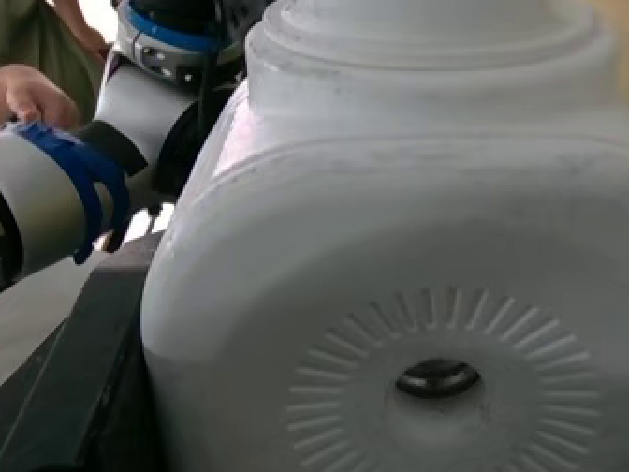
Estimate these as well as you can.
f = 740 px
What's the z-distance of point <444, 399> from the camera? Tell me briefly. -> Maybe 0.076m.
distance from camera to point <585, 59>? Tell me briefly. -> Somewhere near 0.063m.
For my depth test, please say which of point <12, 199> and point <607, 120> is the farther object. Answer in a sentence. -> Point <12, 199>, it's more distant.
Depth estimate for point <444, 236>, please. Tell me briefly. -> 0.060m.
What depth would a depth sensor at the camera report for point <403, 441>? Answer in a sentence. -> It's roughly 0.074m from the lens.
